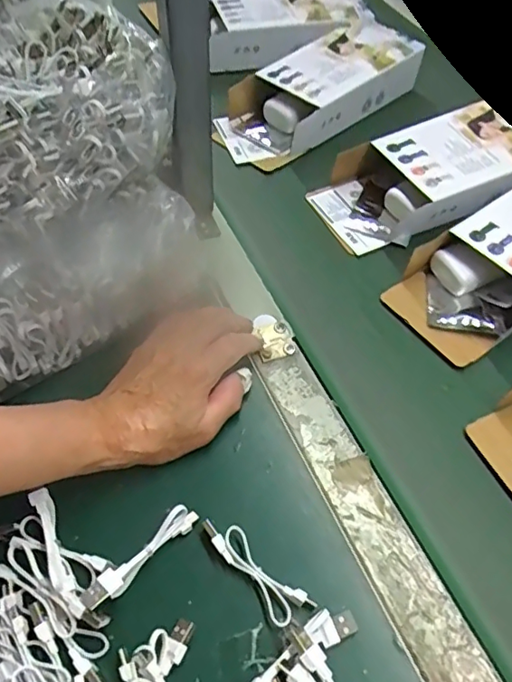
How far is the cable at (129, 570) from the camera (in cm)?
32.2
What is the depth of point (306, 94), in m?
0.588
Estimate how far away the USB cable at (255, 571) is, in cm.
32.5
